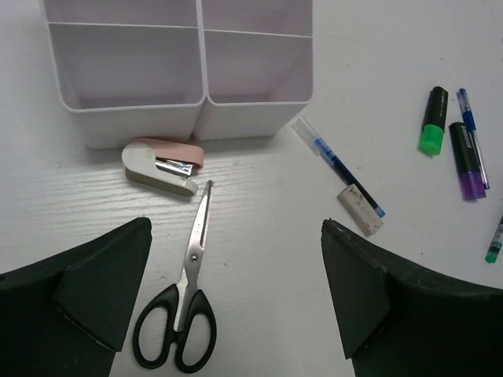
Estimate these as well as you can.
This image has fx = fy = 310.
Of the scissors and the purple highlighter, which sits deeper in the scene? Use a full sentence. Given the scissors and the purple highlighter, the farther one from the lens is the purple highlighter.
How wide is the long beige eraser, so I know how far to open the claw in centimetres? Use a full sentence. The estimated width of the long beige eraser is 2.4 centimetres.
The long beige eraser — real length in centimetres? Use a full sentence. From one end to the other, the long beige eraser is roughly 5.6 centimetres.
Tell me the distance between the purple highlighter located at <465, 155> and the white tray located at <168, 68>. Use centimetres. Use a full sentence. The distance from the purple highlighter located at <465, 155> to the white tray located at <168, 68> is 38.3 centimetres.
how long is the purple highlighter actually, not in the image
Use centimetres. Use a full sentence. The physical length of the purple highlighter comes to roughly 10.5 centimetres.
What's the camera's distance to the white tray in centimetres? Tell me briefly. The camera depth at the white tray is 25.2 centimetres.
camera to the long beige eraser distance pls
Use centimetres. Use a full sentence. The long beige eraser lies at roughly 32.1 centimetres from the camera.
